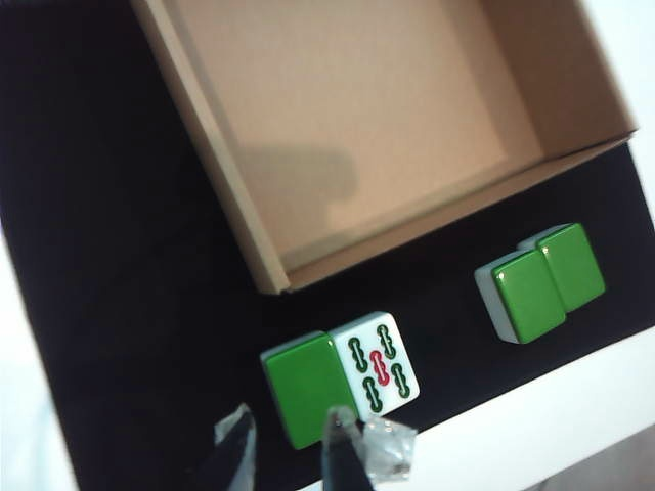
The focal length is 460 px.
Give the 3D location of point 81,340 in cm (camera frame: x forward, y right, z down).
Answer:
(20.6, -11.2, 4.1)

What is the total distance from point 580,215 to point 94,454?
0.30m

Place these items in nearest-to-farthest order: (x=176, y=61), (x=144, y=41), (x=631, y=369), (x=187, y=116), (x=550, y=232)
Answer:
(x=176, y=61) < (x=187, y=116) < (x=144, y=41) < (x=550, y=232) < (x=631, y=369)

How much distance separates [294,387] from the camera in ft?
0.69

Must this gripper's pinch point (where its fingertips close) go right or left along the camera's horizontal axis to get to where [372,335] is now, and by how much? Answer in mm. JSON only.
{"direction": "right", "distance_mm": 27}

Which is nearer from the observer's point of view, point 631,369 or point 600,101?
point 600,101

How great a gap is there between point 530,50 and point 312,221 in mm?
160

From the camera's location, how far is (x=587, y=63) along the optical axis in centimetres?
23.9

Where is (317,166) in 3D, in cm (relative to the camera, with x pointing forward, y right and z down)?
(24.8, -1.0, -4.3)

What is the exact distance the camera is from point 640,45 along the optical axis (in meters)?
0.33

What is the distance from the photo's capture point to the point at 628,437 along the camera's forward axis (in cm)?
30.0

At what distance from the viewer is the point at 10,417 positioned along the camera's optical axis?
0.644ft

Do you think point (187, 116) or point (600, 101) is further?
point (600, 101)

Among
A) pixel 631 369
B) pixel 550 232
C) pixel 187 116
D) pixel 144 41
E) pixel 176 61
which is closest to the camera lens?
pixel 176 61

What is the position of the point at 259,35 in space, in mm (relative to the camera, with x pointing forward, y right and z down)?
(246, -40, -112)

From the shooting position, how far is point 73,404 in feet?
0.67

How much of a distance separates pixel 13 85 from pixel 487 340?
272 millimetres

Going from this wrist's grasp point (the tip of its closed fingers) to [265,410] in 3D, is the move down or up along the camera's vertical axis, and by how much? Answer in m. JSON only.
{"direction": "down", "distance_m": 0.042}

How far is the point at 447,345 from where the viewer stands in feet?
0.86

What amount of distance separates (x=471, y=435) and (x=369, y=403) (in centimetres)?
8.1

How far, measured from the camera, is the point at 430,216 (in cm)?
25.6

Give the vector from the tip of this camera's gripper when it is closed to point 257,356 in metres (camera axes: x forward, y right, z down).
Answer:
(0.134, -0.029, 0.016)

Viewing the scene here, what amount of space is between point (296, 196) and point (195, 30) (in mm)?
97

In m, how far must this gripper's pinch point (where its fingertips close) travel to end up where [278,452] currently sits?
0.15

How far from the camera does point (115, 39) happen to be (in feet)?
0.74

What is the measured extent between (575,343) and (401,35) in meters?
0.21

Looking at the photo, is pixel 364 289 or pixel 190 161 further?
pixel 364 289
